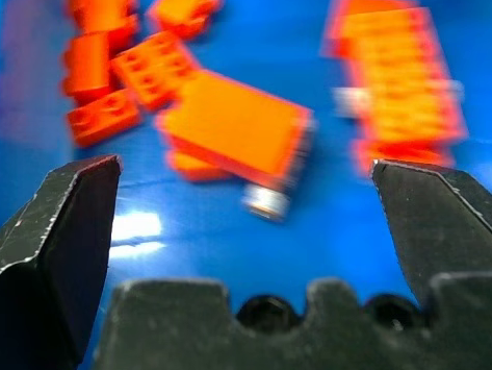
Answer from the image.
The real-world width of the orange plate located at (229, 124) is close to 3.4 centimeters.
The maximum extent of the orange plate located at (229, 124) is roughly 4.9 centimeters.
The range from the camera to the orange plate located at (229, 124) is 15.6 centimeters.
